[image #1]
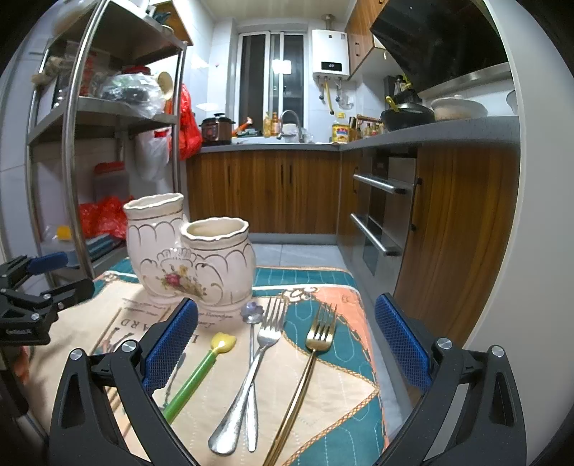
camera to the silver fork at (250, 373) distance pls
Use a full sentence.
The silver fork at (250, 373) has a depth from the camera of 6.6 inches.
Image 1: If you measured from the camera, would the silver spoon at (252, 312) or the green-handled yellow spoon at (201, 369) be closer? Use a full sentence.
Between the green-handled yellow spoon at (201, 369) and the silver spoon at (252, 312), the nearer to the camera turns out to be the green-handled yellow spoon.
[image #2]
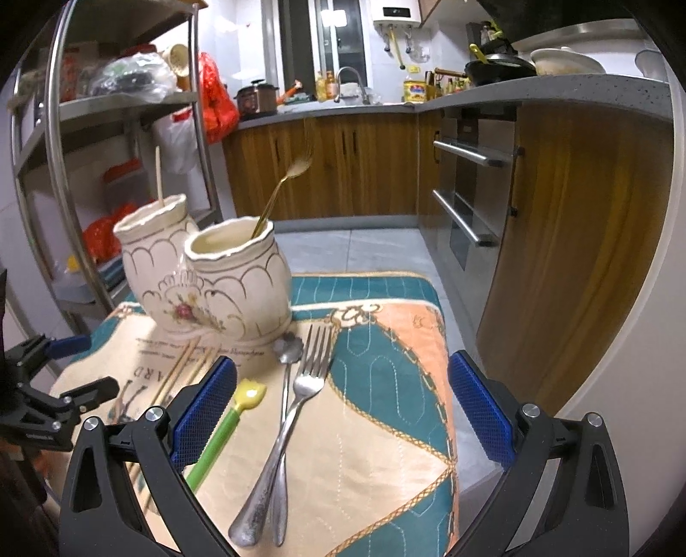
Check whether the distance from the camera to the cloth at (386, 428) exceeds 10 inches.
no
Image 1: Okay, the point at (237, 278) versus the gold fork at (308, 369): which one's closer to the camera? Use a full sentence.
Between the point at (237, 278) and the gold fork at (308, 369), the one closer to the camera is the gold fork at (308, 369).
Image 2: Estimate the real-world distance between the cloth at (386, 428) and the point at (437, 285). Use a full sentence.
From the cloth at (386, 428) to the point at (437, 285) it is 41.8 inches.
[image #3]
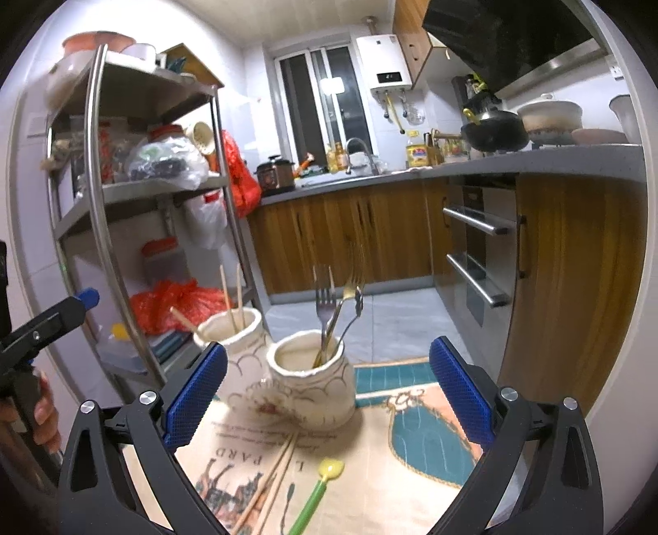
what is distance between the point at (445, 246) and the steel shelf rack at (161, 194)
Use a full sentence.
Going straight from the point at (445, 246) to the steel shelf rack at (161, 194) covers 49.2 inches.
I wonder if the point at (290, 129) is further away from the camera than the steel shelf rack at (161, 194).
yes
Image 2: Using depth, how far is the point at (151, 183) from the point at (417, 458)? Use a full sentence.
The distance separating the point at (151, 183) and the point at (417, 458) is roughly 48.4 inches.
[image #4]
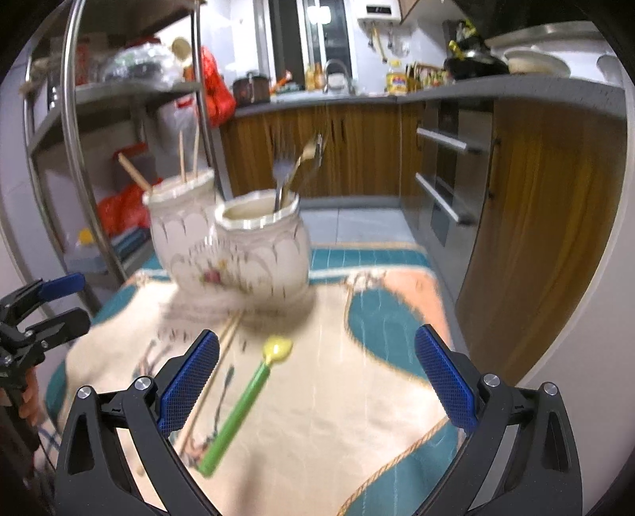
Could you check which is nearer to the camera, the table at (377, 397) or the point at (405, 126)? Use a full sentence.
Comparing the table at (377, 397) and the point at (405, 126), the smaller distance from the camera belongs to the table at (377, 397).
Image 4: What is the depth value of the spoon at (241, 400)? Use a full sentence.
In camera coordinates, the spoon at (241, 400) has a depth of 6.2 inches.
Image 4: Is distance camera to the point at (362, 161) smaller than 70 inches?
yes
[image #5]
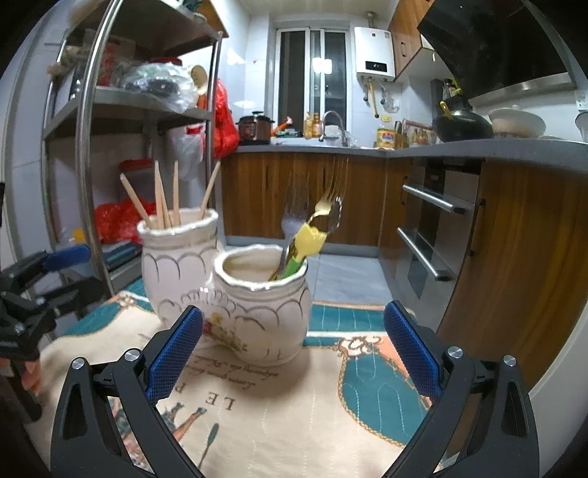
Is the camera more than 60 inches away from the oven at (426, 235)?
no
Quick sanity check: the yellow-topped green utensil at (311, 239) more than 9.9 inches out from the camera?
no
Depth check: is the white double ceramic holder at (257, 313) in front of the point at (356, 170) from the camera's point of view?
yes
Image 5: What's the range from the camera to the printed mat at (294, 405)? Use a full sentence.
The picture puts the printed mat at (294, 405) at a depth of 6.1 inches.
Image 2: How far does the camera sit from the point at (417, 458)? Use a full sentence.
The distance between the lens and the point at (417, 458) is 5.3 inches.
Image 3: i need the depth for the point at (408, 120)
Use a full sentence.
The camera sees the point at (408, 120) at a depth of 68.7 inches.
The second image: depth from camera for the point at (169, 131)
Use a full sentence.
The depth of the point at (169, 131) is 27.3 inches.
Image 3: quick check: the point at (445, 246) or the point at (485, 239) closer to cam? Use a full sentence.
Of the point at (445, 246) and the point at (485, 239), the shallower in depth is the point at (485, 239).
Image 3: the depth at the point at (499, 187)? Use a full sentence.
The distance between the lens and the point at (499, 187) is 21.0 inches.
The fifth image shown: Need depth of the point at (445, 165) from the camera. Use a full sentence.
The distance between the lens and the point at (445, 165) is 23.3 inches.
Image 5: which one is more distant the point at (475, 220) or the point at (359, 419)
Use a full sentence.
Out of the point at (475, 220) and the point at (359, 419), the one further from the camera is the point at (475, 220).
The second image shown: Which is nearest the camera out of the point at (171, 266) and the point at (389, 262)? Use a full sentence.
For the point at (171, 266) versus the point at (389, 262), closer to the camera is the point at (171, 266).
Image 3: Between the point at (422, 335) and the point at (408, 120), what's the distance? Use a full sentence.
The actual distance between the point at (422, 335) and the point at (408, 120) is close to 65.7 inches.
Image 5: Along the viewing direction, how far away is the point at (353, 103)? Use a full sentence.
The point at (353, 103) lies at roughly 68.5 inches from the camera.
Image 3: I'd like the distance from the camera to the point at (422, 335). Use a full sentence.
As far as I can tell, the point at (422, 335) is 47.4 inches from the camera.
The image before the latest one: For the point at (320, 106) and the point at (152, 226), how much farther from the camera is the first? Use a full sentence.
The front-to-back separation from the point at (152, 226) back to the point at (320, 106) is 42.9 inches.
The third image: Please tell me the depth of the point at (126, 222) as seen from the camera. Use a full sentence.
The point at (126, 222) has a depth from the camera of 27.7 inches.
